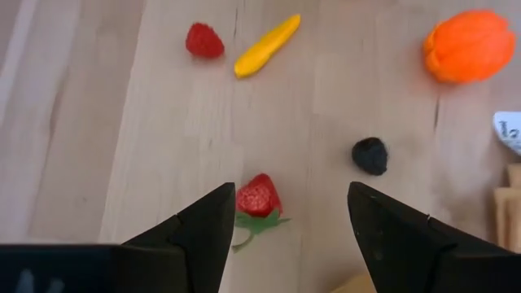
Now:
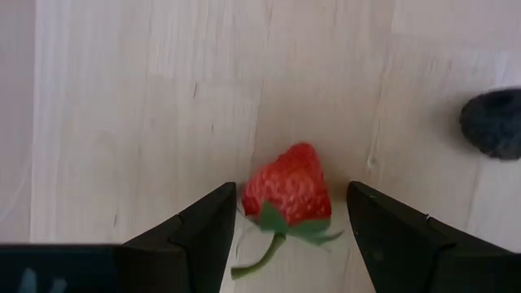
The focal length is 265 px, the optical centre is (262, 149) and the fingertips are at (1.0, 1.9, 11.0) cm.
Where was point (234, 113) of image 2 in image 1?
[230, 156]
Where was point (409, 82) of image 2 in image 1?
[324, 137]
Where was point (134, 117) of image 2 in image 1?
[175, 160]
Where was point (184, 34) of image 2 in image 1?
[205, 114]
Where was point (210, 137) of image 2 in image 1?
[217, 170]
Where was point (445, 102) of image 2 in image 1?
[344, 146]
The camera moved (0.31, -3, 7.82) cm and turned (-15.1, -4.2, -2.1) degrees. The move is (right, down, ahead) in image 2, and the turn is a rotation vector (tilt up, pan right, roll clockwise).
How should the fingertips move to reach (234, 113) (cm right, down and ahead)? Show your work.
In image 1: (230, 156)
Lens distortion: small
With the camera's turn undone = (230, 156) rotated by (15.1, 4.2, 2.1) degrees = (250, 84)
Shift in y = 84 - 113 = -29 px
Pixels from centre = 84 - 149 = -65 px
Depth = (focal length × move down - pixels from centre × move ahead) / shift = (265 × (-3) - (-65) × 7.82) / (-29) = (-795 - (-508.3)) / (-29) = -286.7 / (-29) = 9.9 cm
Right of the camera = (x - centre x) × depth / focal length = (234 - 262) × 9.9 / 265 = -1.0 cm
Down from the camera = (y - centre y) × depth / focal length = (113 - 149) × 9.9 / 265 = -1.3 cm
From the fingertips = (right, down, depth) - fingertips = (-1.0, -1.3, 9.9) - (1.0, 1.9, 11.0) = (-2.0, -3.2, -1.1) cm
Is that point where the fingertips would close? no
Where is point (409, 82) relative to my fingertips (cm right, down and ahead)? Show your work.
In image 1: (324, 137)
Lens distortion: small
With the camera's turn undone = (324, 137) rotated by (15.1, 4.2, 2.1) degrees = (350, 66)
Shift in x = 350 - 409 = -59 px
Pixels from centre = 350 - 262 = 88 px
Depth = (focal length × move right - pixels from centre × move ahead) / shift = (265 × 0.31 - 88 × 7.82) / (-59) = (82.15 - 688.16) / (-59) = -606.01 / (-59) = 10.3 cm
Right of the camera = (x - centre x) × depth / focal length = (409 - 262) × 10.3 / 265 = 5.7 cm
Down from the camera = (y - centre y) × depth / focal length = (82 - 149) × 10.3 / 265 = -2.6 cm
From the fingertips = (right, down, depth) - fingertips = (5.7, -2.6, 10.3) - (1.0, 1.9, 11.0) = (4.7, -4.5, -0.7) cm
Is that point where the fingertips would close? no
